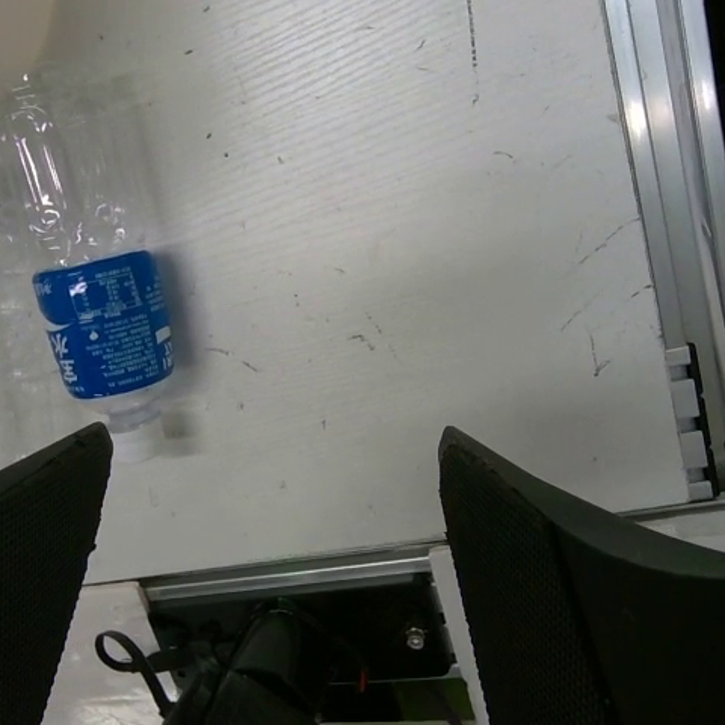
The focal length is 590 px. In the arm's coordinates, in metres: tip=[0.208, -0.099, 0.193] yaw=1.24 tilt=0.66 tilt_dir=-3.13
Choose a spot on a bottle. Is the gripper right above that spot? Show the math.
Bottle: pixel (64, 147)
Where the gripper would land: (374, 313)
Offset right in the picture ~ -0.184 m
Offset up in the picture ~ 0.088 m
Picture right, in the arm's axes = (cos(yaw), sin(yaw)) = (cos(1.24), sin(1.24)) = (0.325, 0.946)
Picture up, in the arm's axes = (-sin(yaw), cos(yaw)) = (-0.946, 0.325)
Move = offset right * picture right + offset up * picture up = -0.184 * (0.325, 0.946) + 0.088 * (-0.946, 0.325) = (-0.143, -0.145) m
Target = tip + move = (0.208, -0.099) + (-0.143, -0.145) = (0.065, -0.244) m
Distance to move = sqrt((-0.143)**2 + (-0.145)**2) = 0.204 m
Lined up (within 0.02 m)? 0.204 >= 0.02, so no
